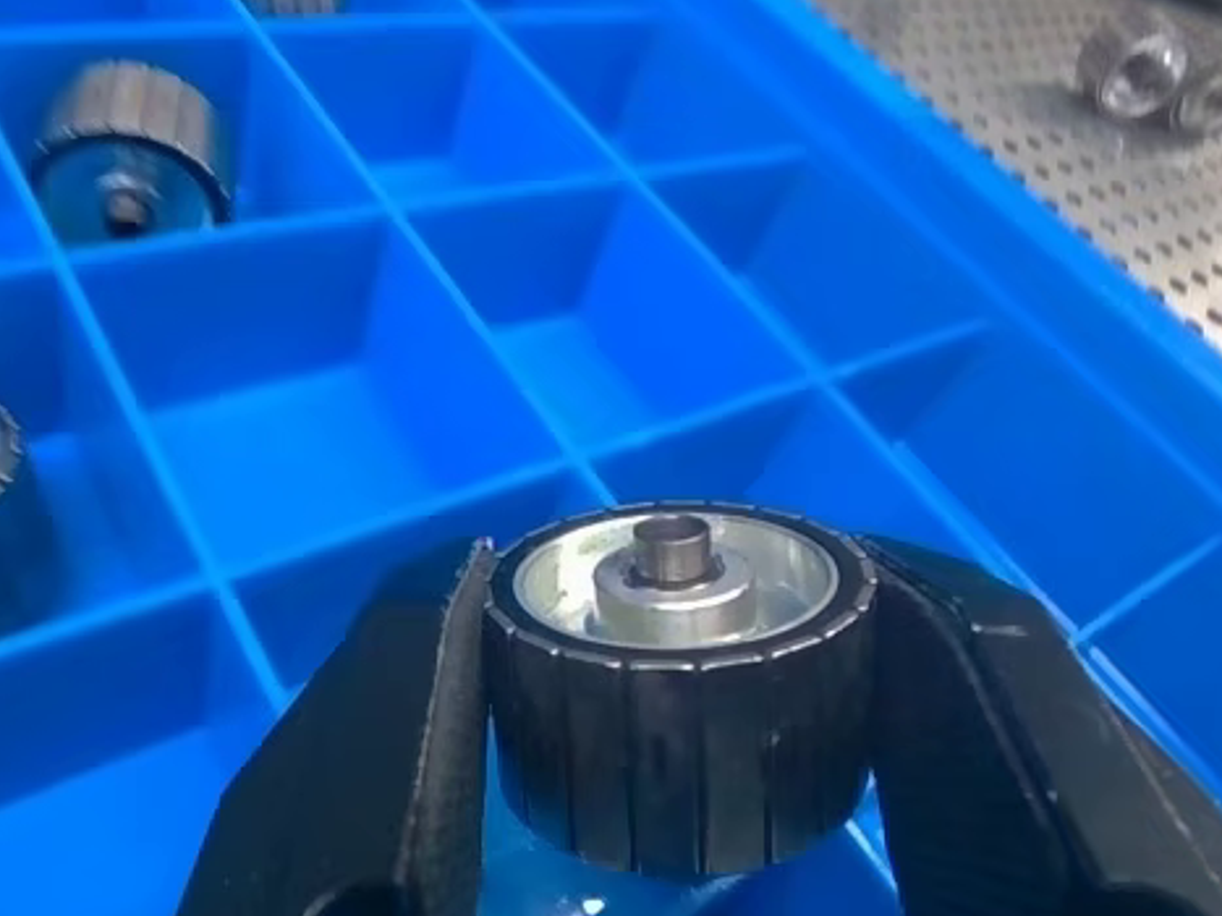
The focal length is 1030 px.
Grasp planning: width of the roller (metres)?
0.031 meters
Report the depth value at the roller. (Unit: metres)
0.075 meters
